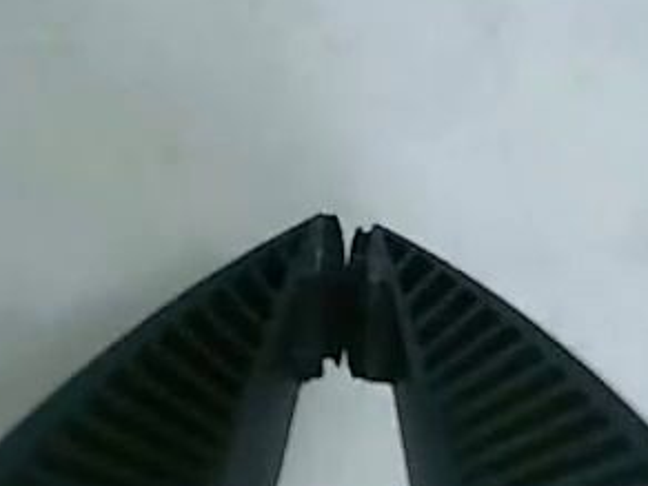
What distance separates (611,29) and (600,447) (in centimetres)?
9.6

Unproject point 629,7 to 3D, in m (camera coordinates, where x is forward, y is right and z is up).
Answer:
(0.168, 0.053, 0.041)

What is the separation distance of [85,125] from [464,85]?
6.3 centimetres

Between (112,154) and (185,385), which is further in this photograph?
(112,154)

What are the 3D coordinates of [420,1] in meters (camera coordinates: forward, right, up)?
(0.168, 0.016, 0.041)

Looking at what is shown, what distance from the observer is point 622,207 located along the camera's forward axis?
16.8 centimetres

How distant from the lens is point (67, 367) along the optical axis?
0.539 feet

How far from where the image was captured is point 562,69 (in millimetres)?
168

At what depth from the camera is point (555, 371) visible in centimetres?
10.4

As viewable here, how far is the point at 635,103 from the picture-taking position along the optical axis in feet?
0.552

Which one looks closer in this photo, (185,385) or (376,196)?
(185,385)

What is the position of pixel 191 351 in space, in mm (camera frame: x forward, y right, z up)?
(112, -14, -12)

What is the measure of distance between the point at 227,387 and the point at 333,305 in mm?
26

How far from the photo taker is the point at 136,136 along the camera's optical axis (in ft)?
0.545

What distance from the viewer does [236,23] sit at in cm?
16.7

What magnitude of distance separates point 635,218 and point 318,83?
0.059 m

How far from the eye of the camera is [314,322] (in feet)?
0.411

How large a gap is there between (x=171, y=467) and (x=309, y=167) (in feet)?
0.255

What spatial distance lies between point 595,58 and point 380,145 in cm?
4.1

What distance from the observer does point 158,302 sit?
0.164m

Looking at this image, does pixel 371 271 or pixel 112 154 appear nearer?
pixel 371 271
